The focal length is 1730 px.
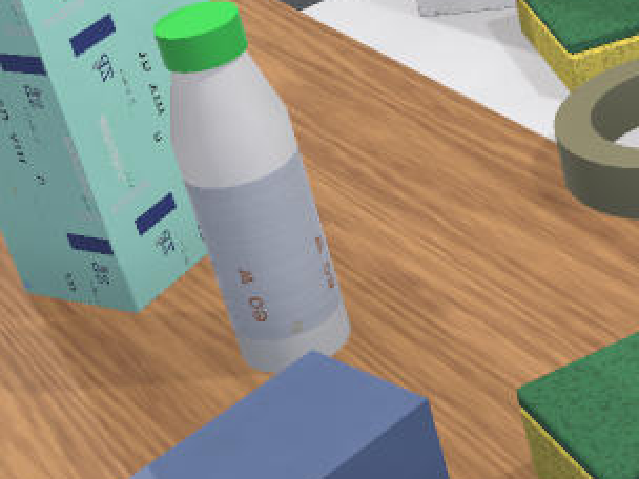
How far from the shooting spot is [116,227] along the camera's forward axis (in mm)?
706

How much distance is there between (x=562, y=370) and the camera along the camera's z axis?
0.547 metres

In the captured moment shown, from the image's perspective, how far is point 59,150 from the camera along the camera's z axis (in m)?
0.691

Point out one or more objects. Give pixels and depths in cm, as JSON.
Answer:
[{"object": "bottle", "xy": [249, 190], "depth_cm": 61.8}]

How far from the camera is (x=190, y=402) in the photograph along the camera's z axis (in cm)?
65.5

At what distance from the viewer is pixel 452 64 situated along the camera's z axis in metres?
0.860
